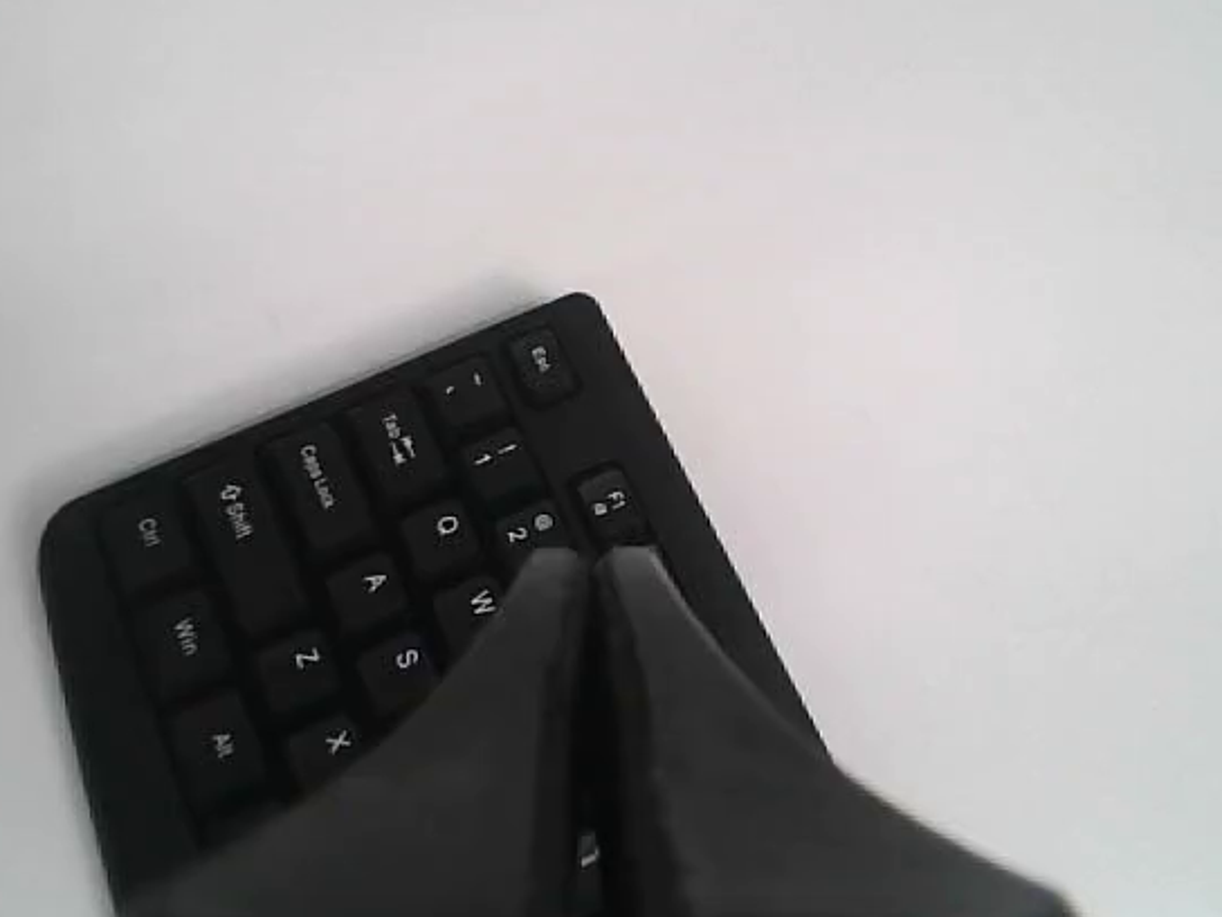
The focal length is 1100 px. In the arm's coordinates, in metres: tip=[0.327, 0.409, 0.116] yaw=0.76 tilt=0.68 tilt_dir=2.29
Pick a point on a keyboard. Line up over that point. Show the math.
Keyboard: at (259, 601)
Going straight down, the gripper lands at: (545, 722)
Error right in the image ~ -0.063 m
Error up in the image ~ 0.024 m
Image right, in the arm's axes = (cos(yaw), sin(yaw)) = (cos(0.76), sin(0.76)) = (0.725, 0.689)
Image up, in the arm's axes = (-sin(yaw), cos(yaw)) = (-0.689, 0.725)
Move = error right * image right + error up * image up = -0.063 * (0.725, 0.689) + 0.024 * (-0.689, 0.725) = (-0.062, -0.026) m
New position = tip + move = (0.327, 0.409) + (-0.062, -0.026) = (0.265, 0.383) m
Length of the move = sqrt((-0.062)**2 + (-0.026)**2) = 0.067 m
Lined up before the move (within 0.02 m)? 0.067 >= 0.02, so no
